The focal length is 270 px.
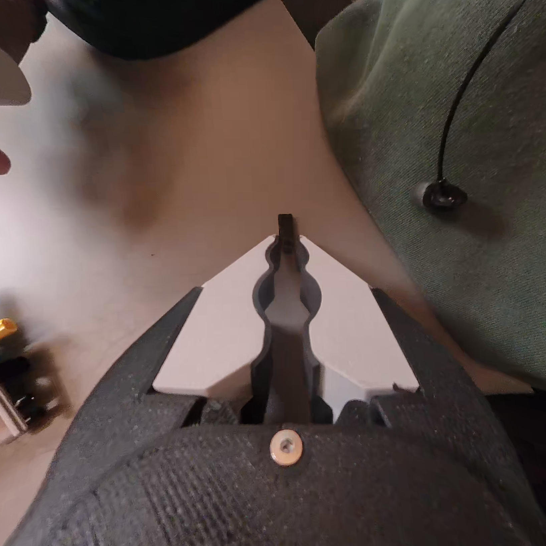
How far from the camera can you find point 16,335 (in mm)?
142

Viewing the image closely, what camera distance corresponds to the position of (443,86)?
0.375 ft

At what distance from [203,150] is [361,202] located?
4.21 inches

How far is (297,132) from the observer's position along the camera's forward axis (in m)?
0.180

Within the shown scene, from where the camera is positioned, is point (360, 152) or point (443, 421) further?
point (360, 152)

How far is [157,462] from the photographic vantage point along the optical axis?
0.167 ft

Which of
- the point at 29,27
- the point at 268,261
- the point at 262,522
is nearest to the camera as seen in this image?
the point at 262,522

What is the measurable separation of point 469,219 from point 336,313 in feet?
0.312

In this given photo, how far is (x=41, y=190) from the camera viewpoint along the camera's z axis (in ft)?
0.525

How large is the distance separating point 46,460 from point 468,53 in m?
0.253

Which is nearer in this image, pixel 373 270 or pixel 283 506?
pixel 283 506

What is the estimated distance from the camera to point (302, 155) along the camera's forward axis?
0.577 feet

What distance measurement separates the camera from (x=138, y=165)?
16.7 centimetres

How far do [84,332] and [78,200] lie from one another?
7.5cm

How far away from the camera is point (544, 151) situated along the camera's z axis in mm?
98

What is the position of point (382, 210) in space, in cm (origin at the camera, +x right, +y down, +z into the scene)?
(6.7, -3.9, 15.8)

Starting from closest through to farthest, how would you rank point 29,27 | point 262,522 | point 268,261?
point 262,522 → point 268,261 → point 29,27

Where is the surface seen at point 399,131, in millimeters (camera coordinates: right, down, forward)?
(68, -77, 137)

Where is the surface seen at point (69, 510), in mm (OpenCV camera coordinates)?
(-33, 39, 49)

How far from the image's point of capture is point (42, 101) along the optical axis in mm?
174

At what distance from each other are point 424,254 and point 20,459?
0.218 meters

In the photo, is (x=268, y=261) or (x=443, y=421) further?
(x=268, y=261)

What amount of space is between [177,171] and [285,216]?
0.237 ft
